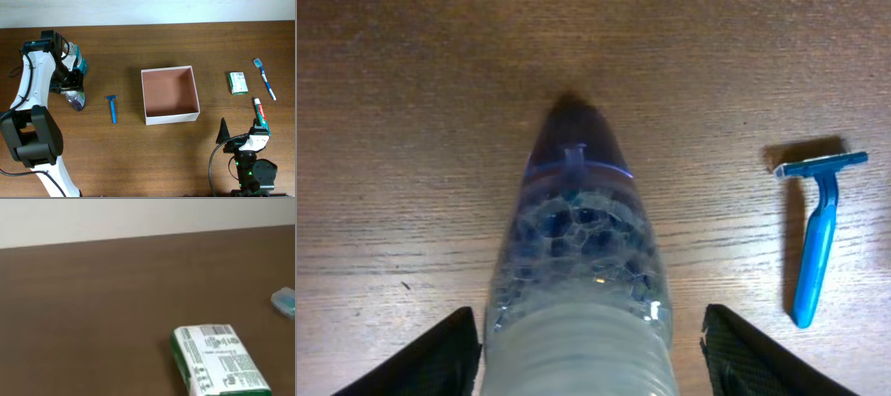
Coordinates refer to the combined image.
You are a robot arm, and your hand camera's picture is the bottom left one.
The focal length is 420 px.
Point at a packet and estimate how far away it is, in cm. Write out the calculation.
Pixel: (221, 369)
Edges: (184, 382), (252, 360)
Size in pixels = √((252 − 184)² + (382 − 360)²) = 71 px
Physical size ≈ 5.7 cm
Distance from the camera = focal length × physical size / size in pixels = 420 × 5.7 / 71 = 33.7 cm
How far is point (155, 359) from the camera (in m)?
0.382
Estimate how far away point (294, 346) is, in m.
0.381
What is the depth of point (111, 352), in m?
0.394
